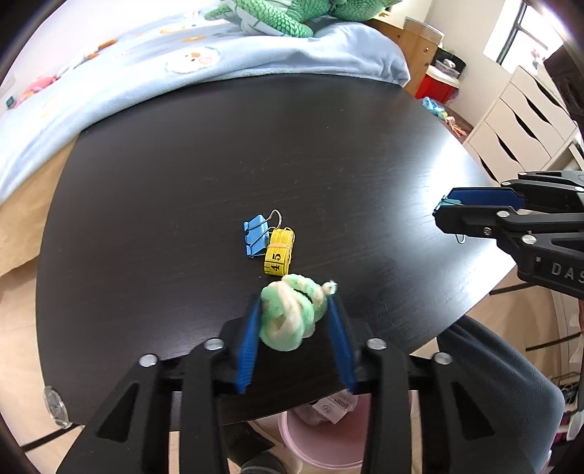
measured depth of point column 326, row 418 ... 372 mm
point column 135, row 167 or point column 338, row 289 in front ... Point column 338, row 289
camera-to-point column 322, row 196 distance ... 174 mm
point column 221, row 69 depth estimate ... 235 mm
